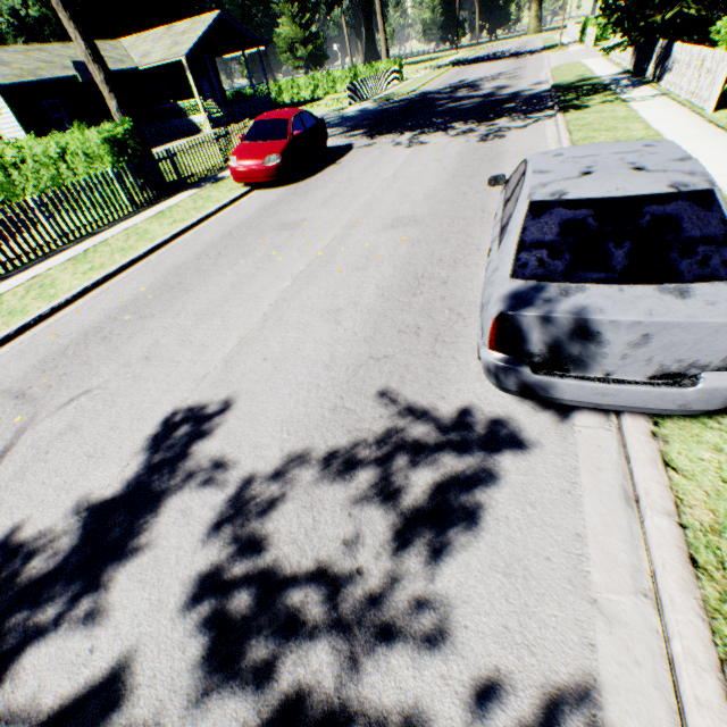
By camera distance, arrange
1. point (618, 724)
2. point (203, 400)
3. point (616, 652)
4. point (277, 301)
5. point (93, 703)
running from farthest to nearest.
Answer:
1. point (277, 301)
2. point (203, 400)
3. point (93, 703)
4. point (616, 652)
5. point (618, 724)

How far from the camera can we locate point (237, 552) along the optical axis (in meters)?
2.77

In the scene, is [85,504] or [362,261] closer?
[85,504]

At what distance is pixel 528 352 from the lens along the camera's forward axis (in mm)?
2803

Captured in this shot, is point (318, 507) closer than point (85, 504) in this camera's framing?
Yes

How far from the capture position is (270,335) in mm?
4977

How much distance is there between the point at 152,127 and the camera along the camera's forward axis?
2906 cm

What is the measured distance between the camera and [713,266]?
2.48 meters

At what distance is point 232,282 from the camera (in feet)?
21.3

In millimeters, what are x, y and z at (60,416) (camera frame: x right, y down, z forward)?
(-3634, 634, 4363)

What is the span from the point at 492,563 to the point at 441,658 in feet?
2.12

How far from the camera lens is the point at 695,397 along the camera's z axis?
2.51 m

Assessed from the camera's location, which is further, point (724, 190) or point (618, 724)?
point (724, 190)

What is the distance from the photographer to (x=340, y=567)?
8.46 ft

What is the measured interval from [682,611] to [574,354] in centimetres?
159

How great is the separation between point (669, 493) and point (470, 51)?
80.4 m

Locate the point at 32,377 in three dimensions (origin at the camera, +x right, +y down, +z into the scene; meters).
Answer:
(-4.68, 0.20, 5.14)

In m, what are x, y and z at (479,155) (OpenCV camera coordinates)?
(3.34, -5.97, 10.41)

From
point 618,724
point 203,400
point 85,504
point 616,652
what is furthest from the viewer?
point 203,400

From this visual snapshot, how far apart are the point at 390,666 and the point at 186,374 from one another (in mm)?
3814

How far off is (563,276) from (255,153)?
10.9 meters

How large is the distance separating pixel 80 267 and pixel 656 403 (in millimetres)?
10362

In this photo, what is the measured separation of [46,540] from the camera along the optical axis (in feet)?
10.2
